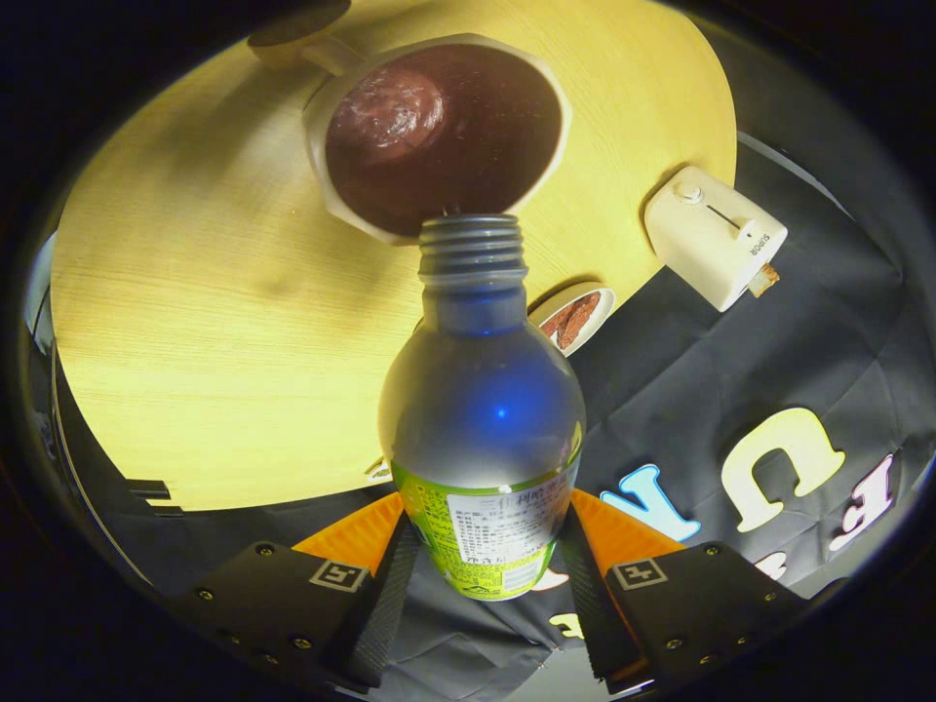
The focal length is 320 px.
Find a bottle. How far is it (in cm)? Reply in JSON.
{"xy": [479, 408], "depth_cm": 7.6}
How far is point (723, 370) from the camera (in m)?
0.555
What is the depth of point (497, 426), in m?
0.076
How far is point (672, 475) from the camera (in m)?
0.603
